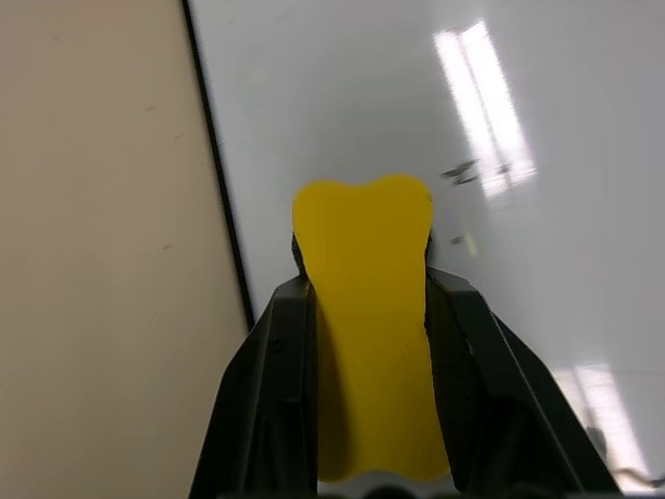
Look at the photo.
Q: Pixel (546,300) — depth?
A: 10.8 cm.
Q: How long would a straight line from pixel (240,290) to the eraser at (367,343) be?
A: 4.8 cm.
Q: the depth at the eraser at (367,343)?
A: 8.5 cm.
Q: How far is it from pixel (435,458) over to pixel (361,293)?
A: 3.6 cm.
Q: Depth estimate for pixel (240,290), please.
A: 11.8 cm.
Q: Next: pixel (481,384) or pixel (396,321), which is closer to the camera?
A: Pixel (481,384).
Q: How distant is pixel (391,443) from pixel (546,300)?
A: 5.8 cm.
